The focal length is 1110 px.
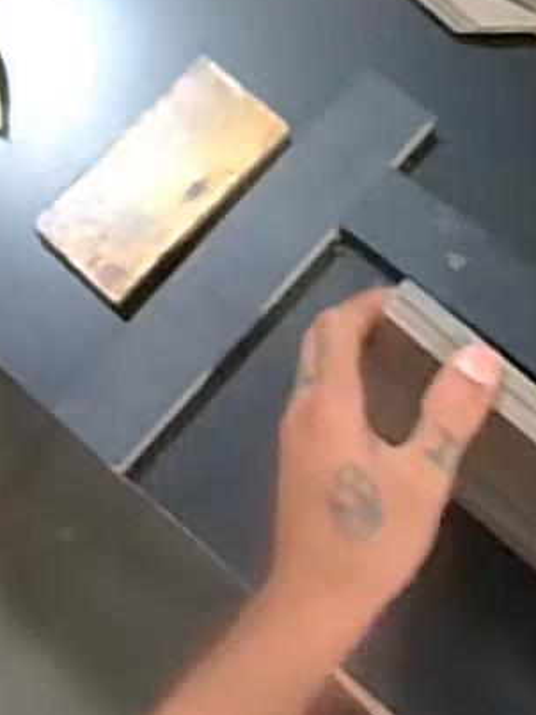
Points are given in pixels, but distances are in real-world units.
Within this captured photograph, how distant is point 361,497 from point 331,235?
26.8 cm

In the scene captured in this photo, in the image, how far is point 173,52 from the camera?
71.8 centimetres

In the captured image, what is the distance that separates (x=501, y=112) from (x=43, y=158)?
0.952ft

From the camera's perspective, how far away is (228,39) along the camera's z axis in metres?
0.71

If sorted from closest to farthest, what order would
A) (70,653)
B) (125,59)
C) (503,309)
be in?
1. (503,309)
2. (125,59)
3. (70,653)

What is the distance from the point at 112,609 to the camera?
5.003 feet

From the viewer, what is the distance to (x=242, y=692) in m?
0.43

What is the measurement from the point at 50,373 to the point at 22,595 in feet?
3.04

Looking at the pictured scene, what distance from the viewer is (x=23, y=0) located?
718 millimetres

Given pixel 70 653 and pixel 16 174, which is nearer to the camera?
pixel 16 174

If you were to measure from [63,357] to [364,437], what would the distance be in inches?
11.32

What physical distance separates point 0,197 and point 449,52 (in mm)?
297

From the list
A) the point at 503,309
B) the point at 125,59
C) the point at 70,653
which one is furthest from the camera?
the point at 70,653

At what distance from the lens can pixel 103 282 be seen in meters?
0.66

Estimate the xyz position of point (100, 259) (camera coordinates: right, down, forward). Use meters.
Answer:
(-0.100, -0.059, 0.658)

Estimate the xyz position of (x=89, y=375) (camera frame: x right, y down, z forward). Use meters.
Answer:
(-0.109, 0.011, 0.674)

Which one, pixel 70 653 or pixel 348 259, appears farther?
pixel 70 653

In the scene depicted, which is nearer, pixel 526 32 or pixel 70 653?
pixel 526 32

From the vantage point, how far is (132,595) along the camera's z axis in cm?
153.0

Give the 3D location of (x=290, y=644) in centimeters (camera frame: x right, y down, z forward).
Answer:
(0.8, 11.2, 43.5)

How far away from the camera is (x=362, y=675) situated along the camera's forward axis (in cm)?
61.9

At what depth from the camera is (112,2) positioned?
28.47 inches

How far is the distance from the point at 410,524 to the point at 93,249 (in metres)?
0.30
